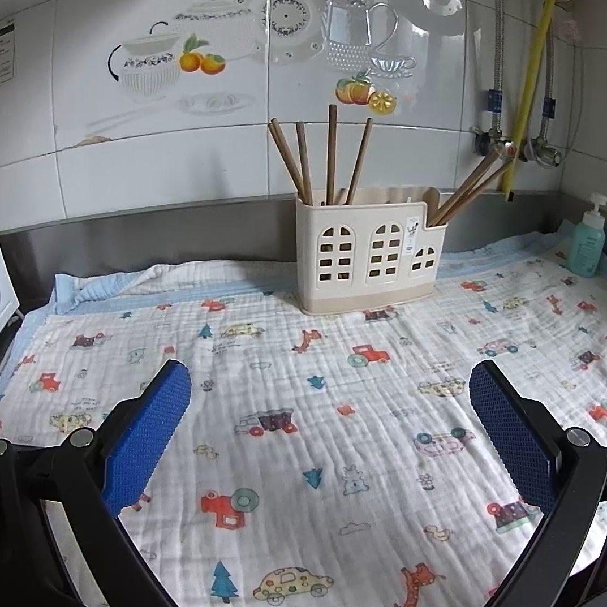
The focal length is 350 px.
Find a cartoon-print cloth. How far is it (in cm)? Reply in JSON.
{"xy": [330, 484], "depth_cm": 23.0}
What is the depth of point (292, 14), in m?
0.40
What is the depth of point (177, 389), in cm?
10.1
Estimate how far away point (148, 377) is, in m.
0.32
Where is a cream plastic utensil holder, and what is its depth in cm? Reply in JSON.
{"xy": [368, 254], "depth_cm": 41.5}
